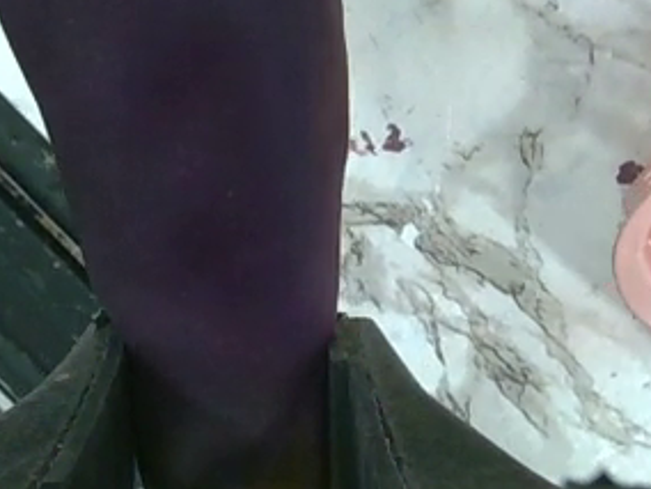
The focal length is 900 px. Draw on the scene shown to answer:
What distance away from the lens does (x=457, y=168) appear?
31.2cm

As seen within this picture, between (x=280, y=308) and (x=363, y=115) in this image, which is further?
(x=363, y=115)

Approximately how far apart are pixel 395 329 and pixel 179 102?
0.230m

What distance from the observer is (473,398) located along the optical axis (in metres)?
0.327

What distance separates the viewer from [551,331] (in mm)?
316

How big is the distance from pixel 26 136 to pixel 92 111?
25.5 centimetres

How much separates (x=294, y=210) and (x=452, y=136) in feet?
0.652

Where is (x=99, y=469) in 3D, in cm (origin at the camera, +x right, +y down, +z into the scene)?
(-2.1, 2.1, 8.3)

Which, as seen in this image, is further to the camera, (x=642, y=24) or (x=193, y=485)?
(x=642, y=24)

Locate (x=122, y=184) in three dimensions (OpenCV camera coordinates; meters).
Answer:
(-0.026, -0.008, 0.113)

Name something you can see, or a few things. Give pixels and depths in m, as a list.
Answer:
- dark purple eggplant (168, 5): 0.101 m

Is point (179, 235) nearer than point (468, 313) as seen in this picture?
Yes

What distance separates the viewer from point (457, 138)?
310 mm

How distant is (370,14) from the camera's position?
1.008 feet

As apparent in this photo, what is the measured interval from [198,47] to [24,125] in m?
0.264

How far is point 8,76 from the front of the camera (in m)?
0.342

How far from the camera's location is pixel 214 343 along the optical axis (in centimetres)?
12.3

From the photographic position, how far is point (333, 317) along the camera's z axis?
0.134 m
